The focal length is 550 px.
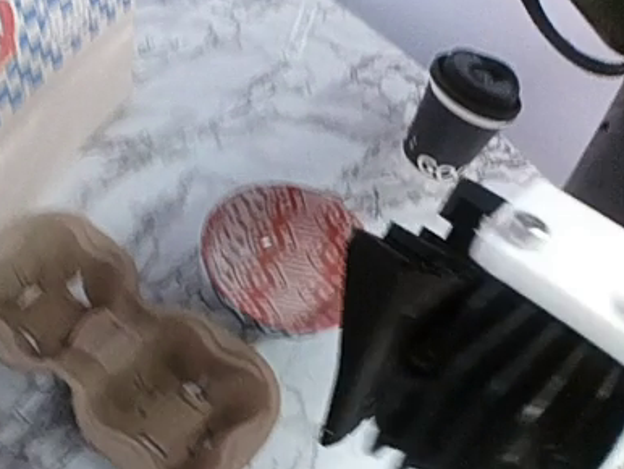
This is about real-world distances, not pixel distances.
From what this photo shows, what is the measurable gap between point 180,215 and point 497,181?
1.112ft

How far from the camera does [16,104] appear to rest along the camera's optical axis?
1.007 ft

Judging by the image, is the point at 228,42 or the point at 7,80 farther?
the point at 228,42

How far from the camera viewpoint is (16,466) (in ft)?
0.878

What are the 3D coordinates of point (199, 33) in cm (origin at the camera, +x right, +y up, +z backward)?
(-12.8, 23.0, -58.8)

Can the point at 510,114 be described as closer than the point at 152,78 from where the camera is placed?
Yes

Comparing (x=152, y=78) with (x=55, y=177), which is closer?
(x=55, y=177)

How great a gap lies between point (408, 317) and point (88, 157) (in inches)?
14.04

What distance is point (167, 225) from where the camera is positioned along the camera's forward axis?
1.334 ft

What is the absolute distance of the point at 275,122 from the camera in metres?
0.520

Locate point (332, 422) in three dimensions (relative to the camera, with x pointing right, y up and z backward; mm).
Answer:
(7, -63, -176)

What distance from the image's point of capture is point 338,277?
39.2 cm

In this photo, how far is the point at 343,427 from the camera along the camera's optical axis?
174 millimetres

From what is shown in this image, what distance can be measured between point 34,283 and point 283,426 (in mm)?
193

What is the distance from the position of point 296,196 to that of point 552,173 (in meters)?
0.434

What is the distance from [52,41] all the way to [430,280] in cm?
29.6

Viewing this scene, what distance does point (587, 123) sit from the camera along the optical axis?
2.007 feet

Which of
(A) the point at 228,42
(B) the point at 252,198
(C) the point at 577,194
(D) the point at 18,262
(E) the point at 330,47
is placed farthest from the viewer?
(E) the point at 330,47

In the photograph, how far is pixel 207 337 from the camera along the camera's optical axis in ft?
1.029

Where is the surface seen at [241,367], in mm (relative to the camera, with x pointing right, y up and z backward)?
(-41, -76, -307)

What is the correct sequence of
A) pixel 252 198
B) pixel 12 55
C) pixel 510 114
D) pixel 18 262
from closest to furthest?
pixel 12 55, pixel 18 262, pixel 252 198, pixel 510 114

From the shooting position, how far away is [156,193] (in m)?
0.423

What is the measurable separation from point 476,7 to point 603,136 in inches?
23.47
